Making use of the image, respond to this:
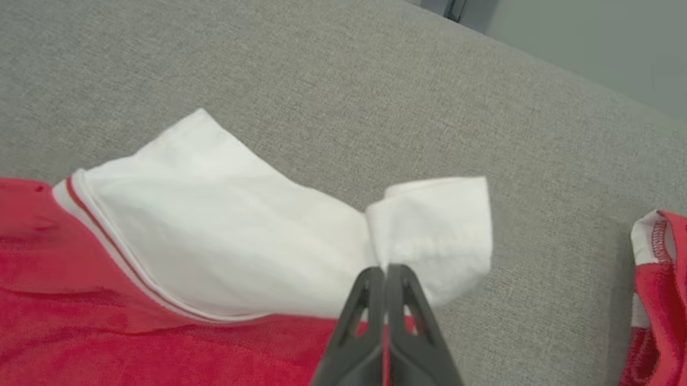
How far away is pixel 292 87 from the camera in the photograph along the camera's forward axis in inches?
11.05

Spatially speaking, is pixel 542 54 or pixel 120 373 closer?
pixel 120 373

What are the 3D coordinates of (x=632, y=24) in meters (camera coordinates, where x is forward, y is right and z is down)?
(0.589, 0.384, -0.224)

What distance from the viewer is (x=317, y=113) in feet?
0.896

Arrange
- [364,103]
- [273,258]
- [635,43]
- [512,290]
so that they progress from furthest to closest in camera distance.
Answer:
[635,43]
[364,103]
[512,290]
[273,258]

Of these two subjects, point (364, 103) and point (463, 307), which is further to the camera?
point (364, 103)

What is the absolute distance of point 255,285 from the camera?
12.8 cm

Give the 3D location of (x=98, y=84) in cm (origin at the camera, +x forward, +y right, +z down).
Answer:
(26.8, -14.1, -6.2)

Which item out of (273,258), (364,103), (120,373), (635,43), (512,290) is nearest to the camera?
(273,258)

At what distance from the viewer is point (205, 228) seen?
5.25 inches

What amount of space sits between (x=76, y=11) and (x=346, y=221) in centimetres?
26.5

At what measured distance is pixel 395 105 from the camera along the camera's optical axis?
28.4cm

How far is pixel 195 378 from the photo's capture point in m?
0.199

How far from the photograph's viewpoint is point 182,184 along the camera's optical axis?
0.469ft

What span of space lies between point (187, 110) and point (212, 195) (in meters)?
0.142

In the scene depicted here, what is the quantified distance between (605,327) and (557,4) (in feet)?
1.753

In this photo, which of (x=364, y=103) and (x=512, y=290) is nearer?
(x=512, y=290)

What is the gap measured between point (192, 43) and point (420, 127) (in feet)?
0.494

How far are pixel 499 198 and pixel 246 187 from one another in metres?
0.171

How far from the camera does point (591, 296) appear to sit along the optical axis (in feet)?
0.777

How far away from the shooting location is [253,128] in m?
0.263

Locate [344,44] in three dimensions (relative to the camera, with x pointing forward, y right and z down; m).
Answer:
(0.305, 0.001, -0.097)

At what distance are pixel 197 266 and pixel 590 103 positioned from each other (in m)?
0.291
